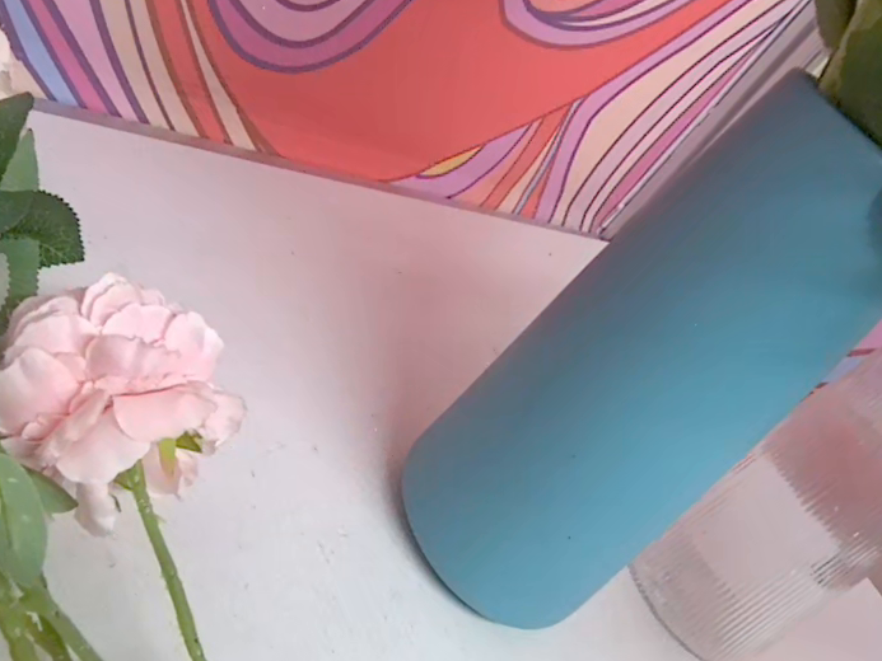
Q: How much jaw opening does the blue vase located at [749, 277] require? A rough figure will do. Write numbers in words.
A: three inches
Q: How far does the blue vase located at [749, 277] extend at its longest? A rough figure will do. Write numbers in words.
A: eight inches
